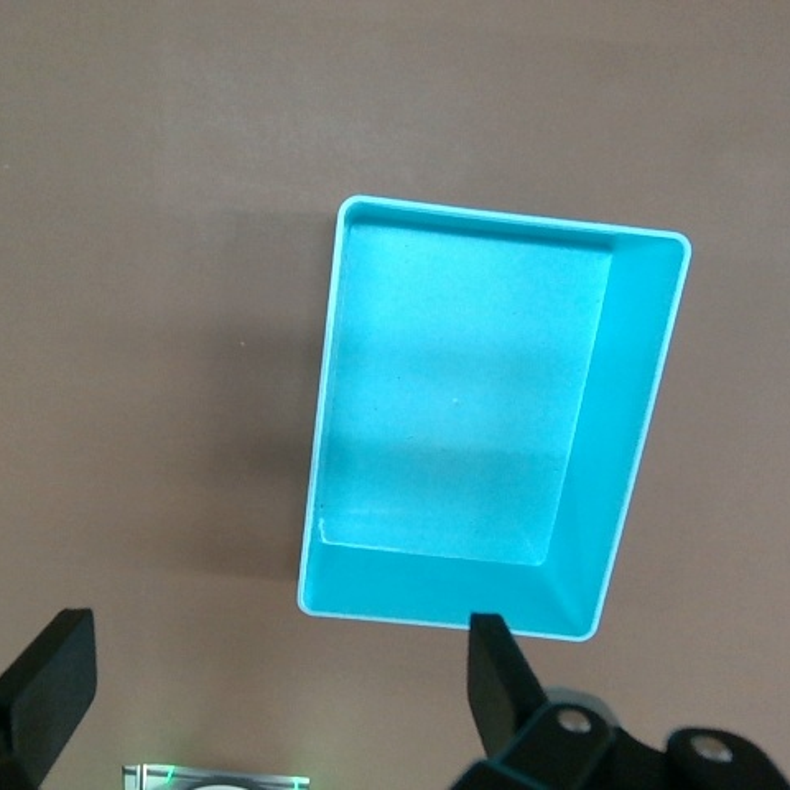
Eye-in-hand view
How far to the side of the end effector does the teal bin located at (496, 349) lie, in m? Use a full sentence.
Answer:
Seen from the wrist camera, the teal bin is offset from the fingertips by 0.158 m to the right.
In the gripper's camera frame: up or down to point at the teal bin? Use a full sentence.
Answer:
For the jaws to point directly at the teal bin, the camera frame direction is up.
Tell me whether the jaws would still fall short of the teal bin once pushed 0.2 m along their axis.
Answer:
Yes.
